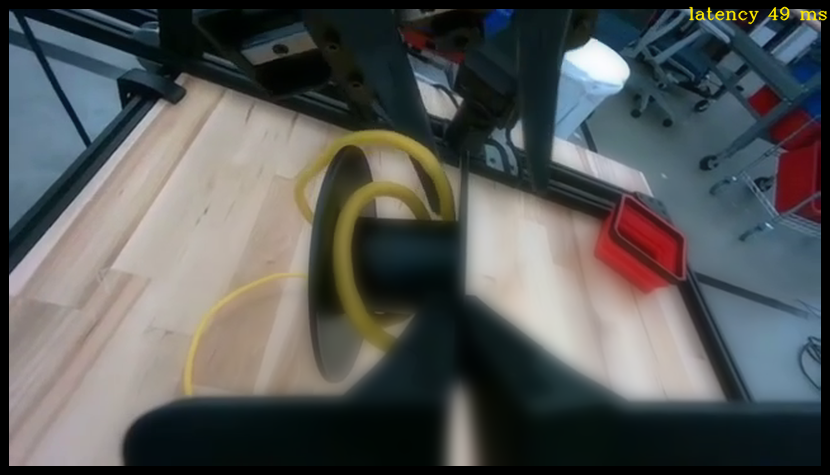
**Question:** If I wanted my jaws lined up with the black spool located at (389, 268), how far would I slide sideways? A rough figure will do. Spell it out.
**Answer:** Eighteen millimetres to the left

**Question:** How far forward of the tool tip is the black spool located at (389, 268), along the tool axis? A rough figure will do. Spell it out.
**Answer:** Eleven millimetres

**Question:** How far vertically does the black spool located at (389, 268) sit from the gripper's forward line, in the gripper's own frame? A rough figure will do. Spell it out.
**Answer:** Seven millimetres up

